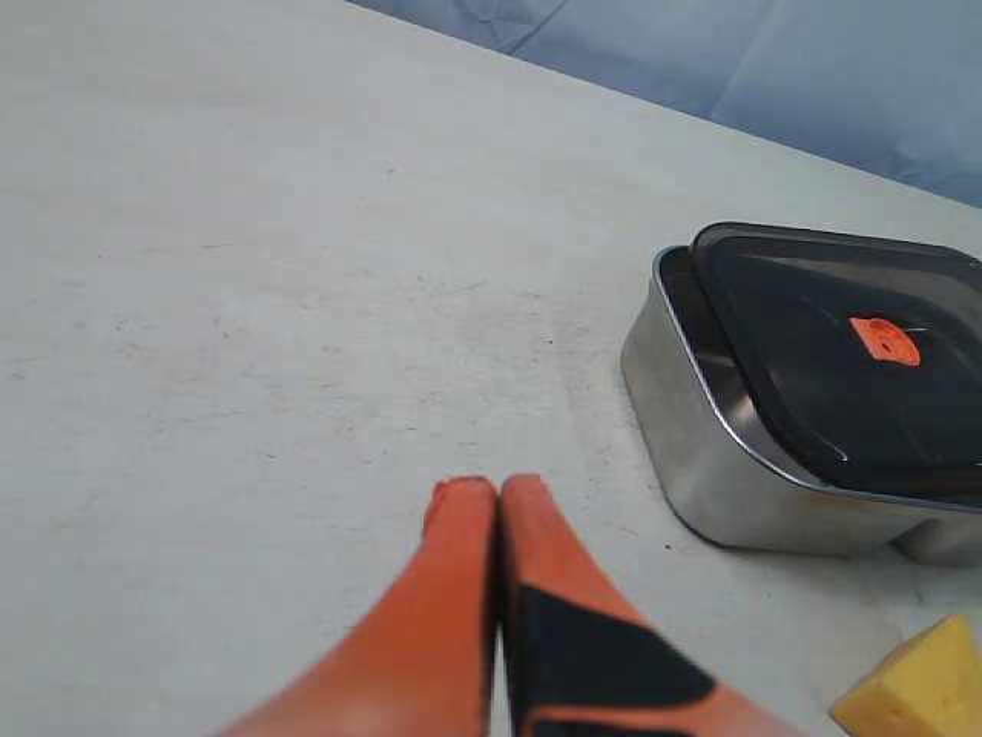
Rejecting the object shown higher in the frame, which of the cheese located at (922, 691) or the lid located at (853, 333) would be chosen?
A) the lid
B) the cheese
B) the cheese
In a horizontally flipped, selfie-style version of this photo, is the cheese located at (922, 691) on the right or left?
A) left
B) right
A) left
